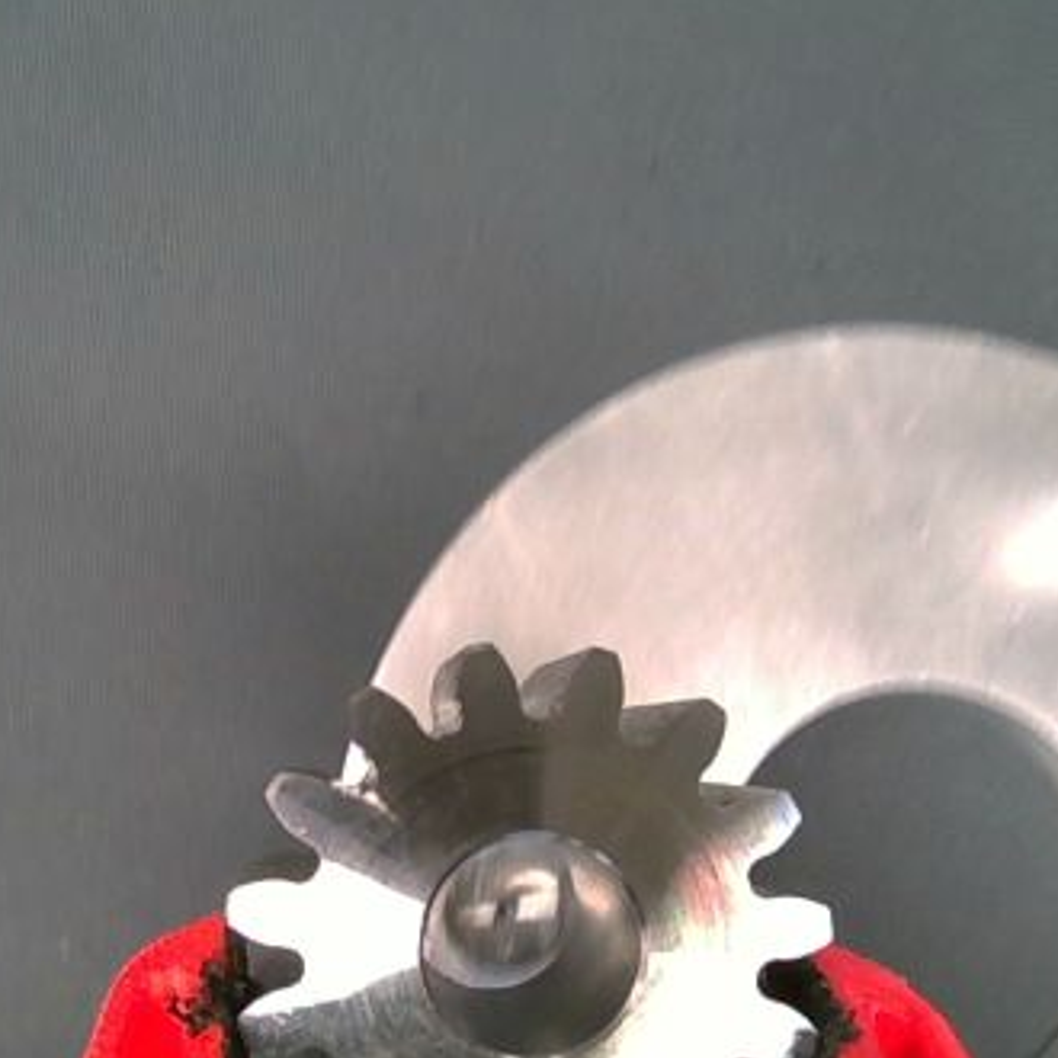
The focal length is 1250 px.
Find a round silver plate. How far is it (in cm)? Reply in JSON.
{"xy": [803, 524], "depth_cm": 13.8}
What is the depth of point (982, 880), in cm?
14.2
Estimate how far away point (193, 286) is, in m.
0.14
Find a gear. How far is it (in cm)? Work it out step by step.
Location: (533, 934)
Edges: (281, 1054), (767, 854)
Size in pixels = sqrt((767 - 281)**2 + (1054 - 854)**2) = 526 px
Physical size ~ 3.6 cm
Depth = focal length * physical size / size in pixels = 1250 * 3.6 / 526 = 8.6 cm
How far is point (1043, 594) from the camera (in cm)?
13.9
